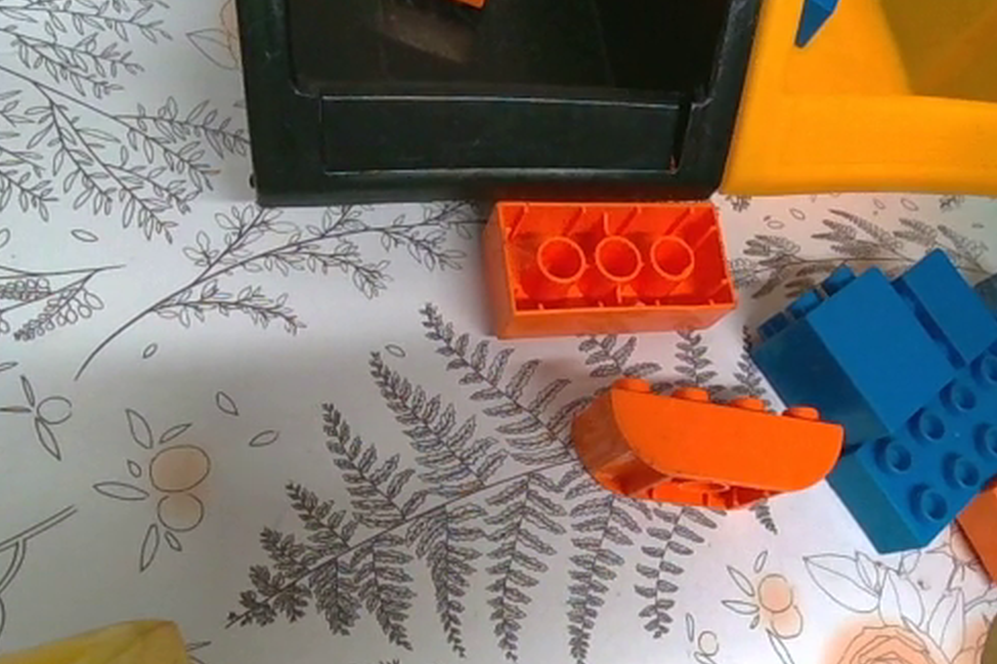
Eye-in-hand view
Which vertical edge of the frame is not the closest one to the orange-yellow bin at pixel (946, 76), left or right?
Left.
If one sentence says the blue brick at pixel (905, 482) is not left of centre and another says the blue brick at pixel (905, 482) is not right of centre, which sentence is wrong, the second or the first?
The second.
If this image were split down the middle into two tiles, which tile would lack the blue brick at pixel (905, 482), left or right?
Left.
